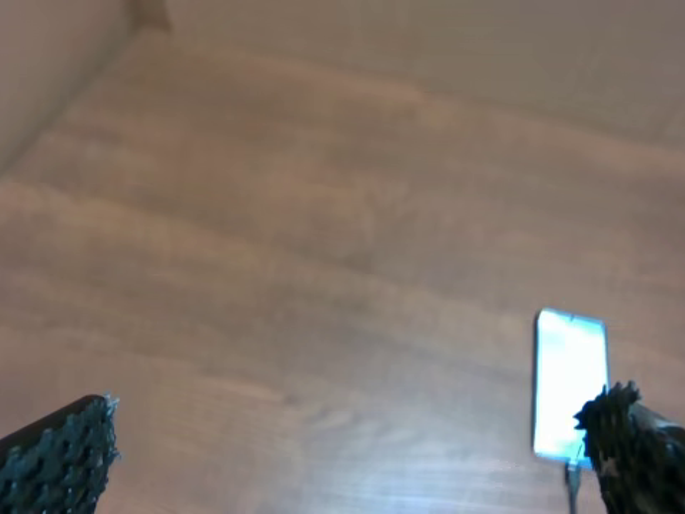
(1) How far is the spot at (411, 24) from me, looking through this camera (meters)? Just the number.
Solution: 0.682
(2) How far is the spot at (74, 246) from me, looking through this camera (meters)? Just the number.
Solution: 0.547
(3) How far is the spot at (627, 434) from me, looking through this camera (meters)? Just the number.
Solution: 0.077
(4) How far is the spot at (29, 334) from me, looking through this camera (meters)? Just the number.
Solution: 0.483
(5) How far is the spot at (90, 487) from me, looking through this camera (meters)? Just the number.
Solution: 0.088
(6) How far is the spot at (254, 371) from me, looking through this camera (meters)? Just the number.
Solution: 0.477
